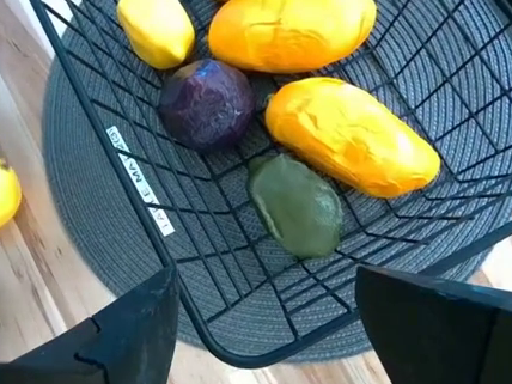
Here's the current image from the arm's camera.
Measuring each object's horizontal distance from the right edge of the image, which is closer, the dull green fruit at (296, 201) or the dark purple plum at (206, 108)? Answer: The dull green fruit.
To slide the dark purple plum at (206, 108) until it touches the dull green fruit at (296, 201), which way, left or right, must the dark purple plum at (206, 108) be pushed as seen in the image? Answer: Right.
